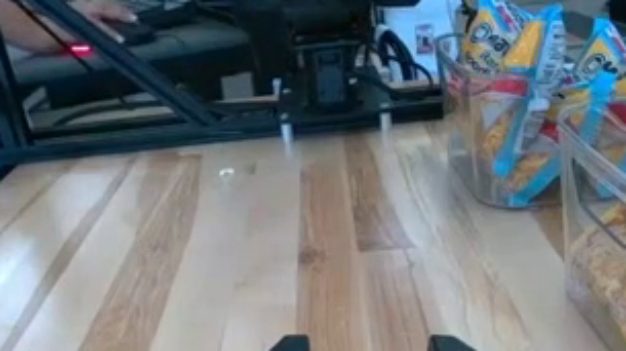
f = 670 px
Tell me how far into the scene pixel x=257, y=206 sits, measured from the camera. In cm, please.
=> Approximately 62.8 centimeters.
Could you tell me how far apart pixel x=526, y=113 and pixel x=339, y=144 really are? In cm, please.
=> Straight line: 26.5 centimeters.
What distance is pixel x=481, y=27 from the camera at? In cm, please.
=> I'd say 60.3 centimeters.
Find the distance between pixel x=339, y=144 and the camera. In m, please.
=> Estimated at 0.758 meters.
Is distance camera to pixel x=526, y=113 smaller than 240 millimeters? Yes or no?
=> no
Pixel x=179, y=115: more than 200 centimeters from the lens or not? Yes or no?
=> no
